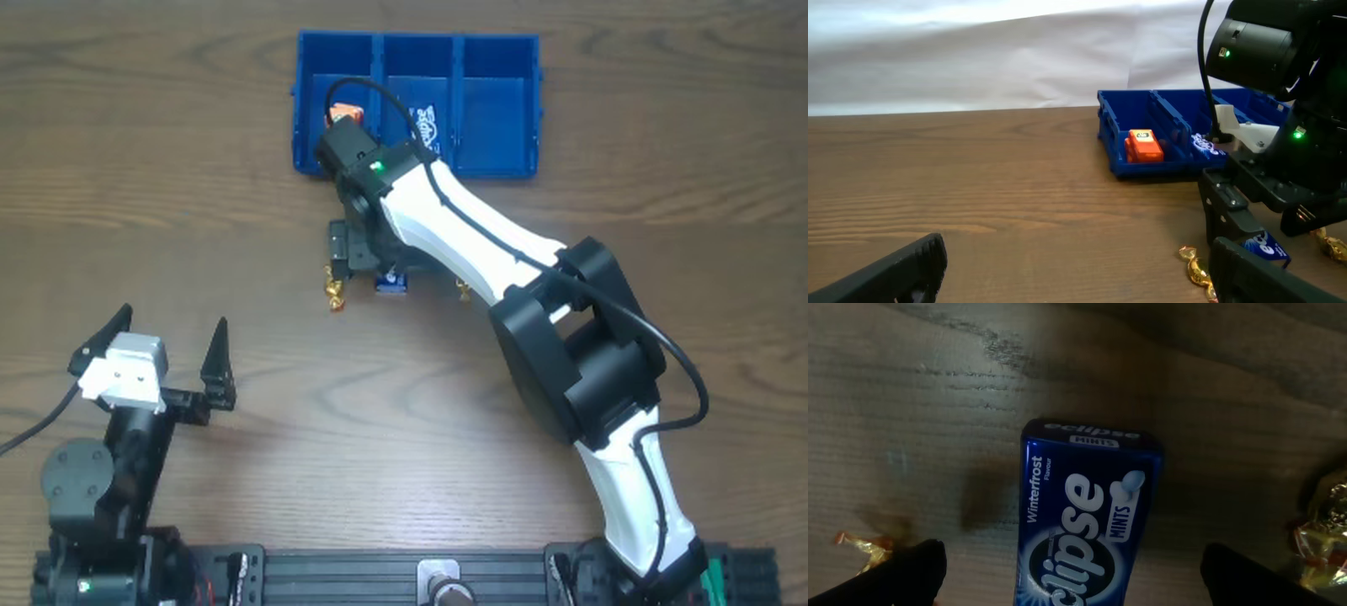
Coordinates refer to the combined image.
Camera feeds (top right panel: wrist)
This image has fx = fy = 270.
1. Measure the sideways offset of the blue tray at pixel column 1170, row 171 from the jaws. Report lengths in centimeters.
12.2 centimetres right
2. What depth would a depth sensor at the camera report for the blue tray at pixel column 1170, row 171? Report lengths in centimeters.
38.5 centimetres
